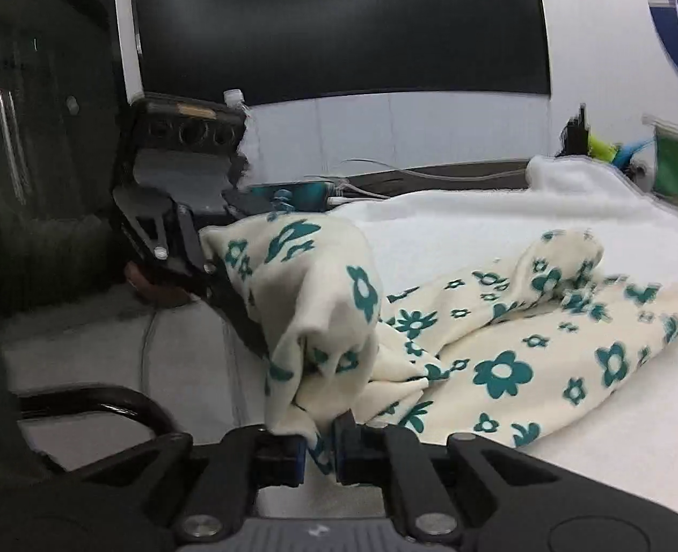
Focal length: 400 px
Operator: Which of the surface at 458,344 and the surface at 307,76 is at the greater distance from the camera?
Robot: The surface at 307,76
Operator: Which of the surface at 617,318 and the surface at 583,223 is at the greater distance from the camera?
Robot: The surface at 583,223
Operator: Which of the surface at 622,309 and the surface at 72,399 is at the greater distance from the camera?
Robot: The surface at 72,399
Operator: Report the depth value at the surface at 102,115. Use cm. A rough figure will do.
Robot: About 174 cm
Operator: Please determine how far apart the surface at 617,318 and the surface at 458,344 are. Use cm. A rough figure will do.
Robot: About 11 cm
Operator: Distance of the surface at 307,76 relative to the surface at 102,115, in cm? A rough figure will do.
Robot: About 109 cm
